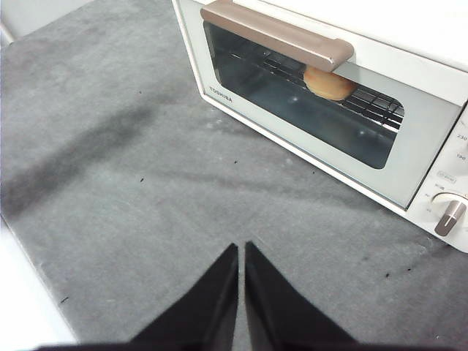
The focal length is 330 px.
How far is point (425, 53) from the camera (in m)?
0.202
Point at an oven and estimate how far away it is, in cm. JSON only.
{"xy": [413, 145], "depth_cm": 25.9}
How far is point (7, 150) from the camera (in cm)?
48.3
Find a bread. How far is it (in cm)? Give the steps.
Pixel: (330, 85)
Edges: (304, 75), (350, 94)
Span in pixels = √((350 - 304)² + (94 - 75)²) = 50 px
Physical span ≈ 4.7 cm
Distance from the camera = focal length × physical span / span in pixels = 330 × 4.7 / 50 = 31.0 cm
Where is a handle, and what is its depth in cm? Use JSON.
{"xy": [319, 51], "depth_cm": 22.9}
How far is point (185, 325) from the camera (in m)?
0.072
